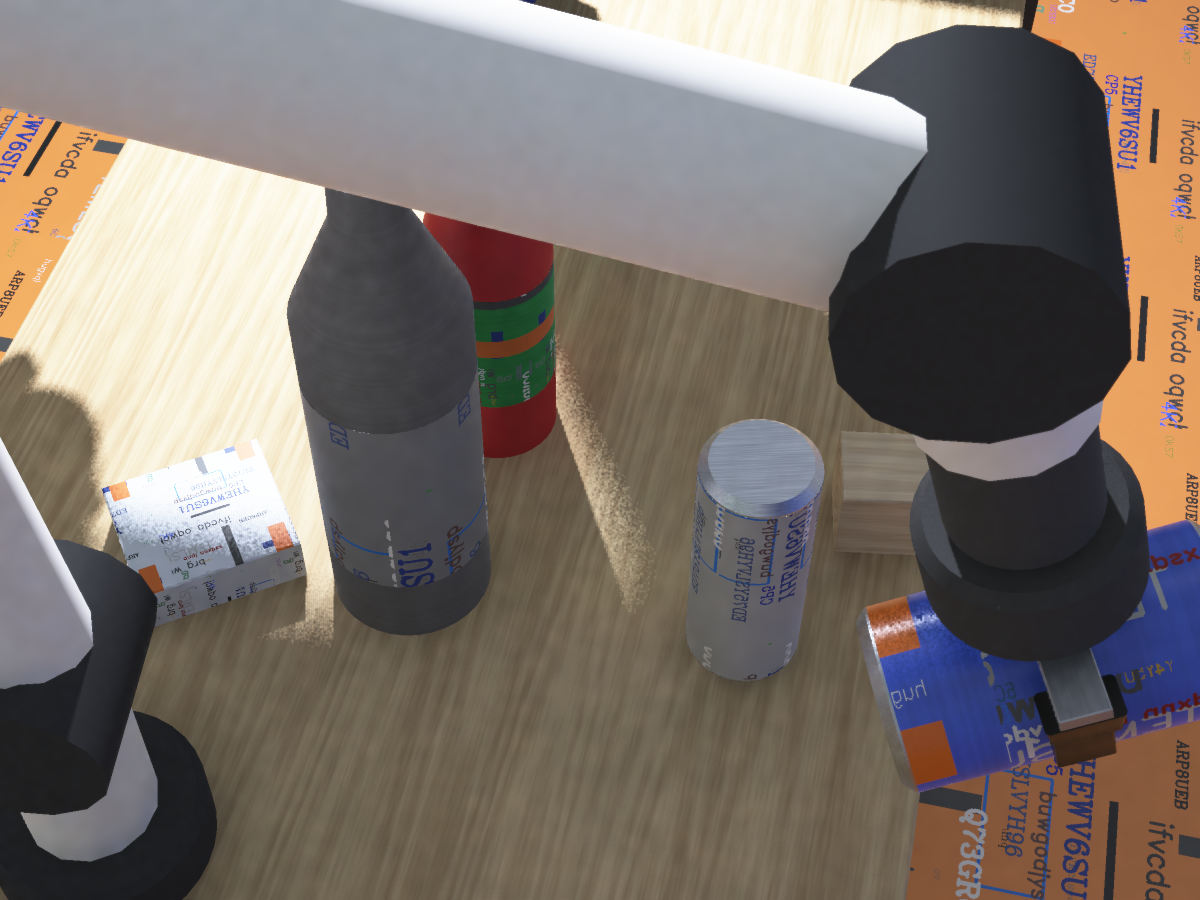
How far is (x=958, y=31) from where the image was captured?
1.566ft

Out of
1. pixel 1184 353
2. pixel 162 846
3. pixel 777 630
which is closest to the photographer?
pixel 162 846

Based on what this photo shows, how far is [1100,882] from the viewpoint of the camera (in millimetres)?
1499

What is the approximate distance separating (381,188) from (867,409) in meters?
0.134

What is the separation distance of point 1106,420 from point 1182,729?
0.339 meters

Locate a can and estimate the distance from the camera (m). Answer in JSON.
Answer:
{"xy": [752, 547], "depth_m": 0.789}

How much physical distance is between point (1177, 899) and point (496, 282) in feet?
3.004

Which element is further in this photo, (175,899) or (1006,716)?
(175,899)

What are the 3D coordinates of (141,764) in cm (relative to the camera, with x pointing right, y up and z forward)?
(-18.7, -12.8, 76.6)

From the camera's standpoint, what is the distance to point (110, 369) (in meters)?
0.995

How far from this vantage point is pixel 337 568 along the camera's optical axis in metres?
0.877

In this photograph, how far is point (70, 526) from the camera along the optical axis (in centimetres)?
93.0

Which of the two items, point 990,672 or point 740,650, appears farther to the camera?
point 740,650

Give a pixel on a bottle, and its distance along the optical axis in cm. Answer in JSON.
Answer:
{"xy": [393, 416], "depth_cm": 76.6}

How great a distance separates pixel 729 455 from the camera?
0.788 metres

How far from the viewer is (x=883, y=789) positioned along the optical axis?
841mm

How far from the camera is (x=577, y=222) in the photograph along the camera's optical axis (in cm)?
45.7

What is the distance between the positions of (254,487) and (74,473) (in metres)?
0.105

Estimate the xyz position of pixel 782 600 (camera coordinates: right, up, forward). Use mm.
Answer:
(80, -66, 825)
